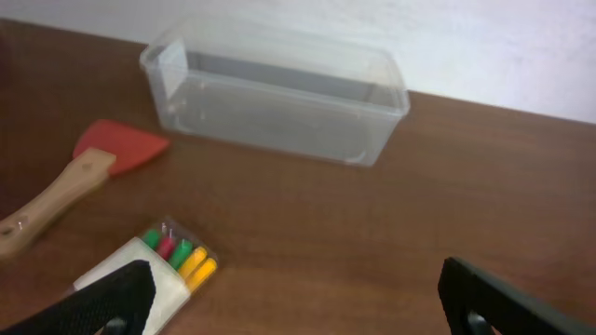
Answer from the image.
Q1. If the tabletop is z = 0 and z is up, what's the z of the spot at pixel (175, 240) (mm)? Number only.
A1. 20

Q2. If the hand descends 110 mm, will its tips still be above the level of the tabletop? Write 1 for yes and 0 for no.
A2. 1

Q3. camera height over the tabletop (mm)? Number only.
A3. 267

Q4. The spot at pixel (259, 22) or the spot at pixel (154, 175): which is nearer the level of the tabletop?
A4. spot at pixel (154, 175)

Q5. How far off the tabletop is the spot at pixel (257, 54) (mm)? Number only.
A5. 16

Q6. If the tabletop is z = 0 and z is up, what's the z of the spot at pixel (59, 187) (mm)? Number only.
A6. 17

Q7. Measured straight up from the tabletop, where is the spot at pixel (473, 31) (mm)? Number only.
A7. 131

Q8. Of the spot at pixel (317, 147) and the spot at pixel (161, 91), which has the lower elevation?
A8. spot at pixel (317, 147)

